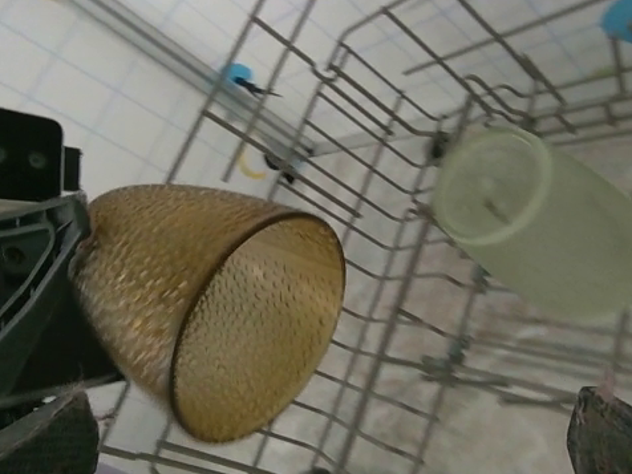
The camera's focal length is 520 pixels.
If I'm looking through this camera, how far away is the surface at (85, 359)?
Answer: 20.2 centimetres
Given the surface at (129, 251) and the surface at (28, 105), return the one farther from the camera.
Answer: The surface at (28, 105)
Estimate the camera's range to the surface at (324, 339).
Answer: 17.2 centimetres
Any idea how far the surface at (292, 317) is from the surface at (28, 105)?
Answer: 65.1 centimetres
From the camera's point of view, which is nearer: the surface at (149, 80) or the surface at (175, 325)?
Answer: The surface at (175, 325)
